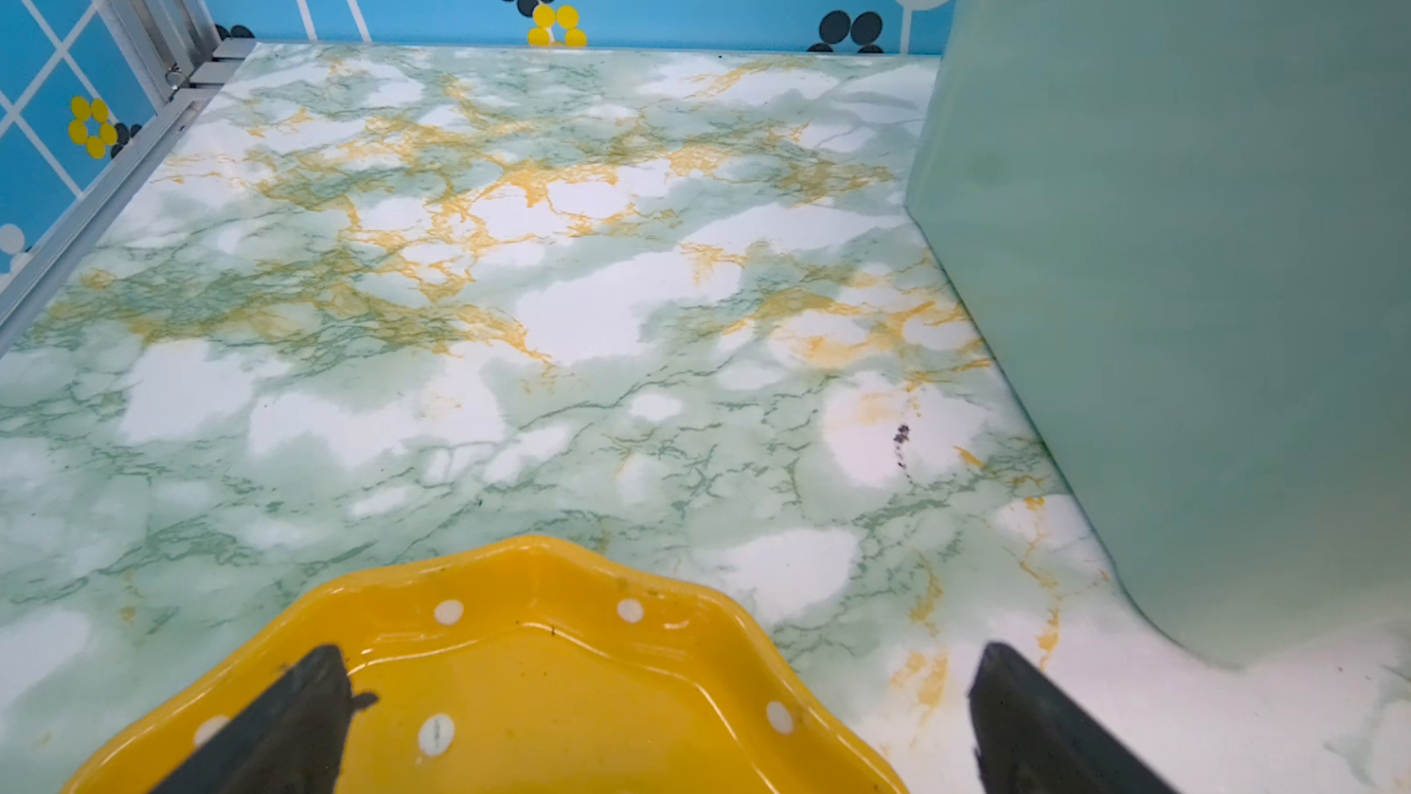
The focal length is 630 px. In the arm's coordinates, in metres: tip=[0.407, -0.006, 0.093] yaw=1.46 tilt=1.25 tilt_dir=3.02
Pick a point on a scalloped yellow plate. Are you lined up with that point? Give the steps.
Scalloped yellow plate: pixel (646, 781)
Where the gripper would land if lowered straight down: (643, 789)
Gap right in the picture ≈ 0.000 m
Gap up in the picture ≈ 0.001 m
Picture right, in the arm's axes = (cos(yaw), sin(yaw)) = (cos(1.46), sin(1.46)) = (0.111, 0.994)
Picture up, in the arm's axes = (-sin(yaw), cos(yaw)) = (-0.994, 0.111)
Move = gap right · picture right + gap up · picture up = 0.000 · (0.111, 0.994) + 0.001 · (-0.994, 0.111) = (-0.001, 0.000) m
Goal = tip + move = (0.407, -0.006) + (-0.001, 0.000) = (0.406, -0.006) m
Distance to move = √((-0.001)² + 0.000²) = 0.001 m
Lined up (within 0.02 m)? 0.001 < 0.02, so yes
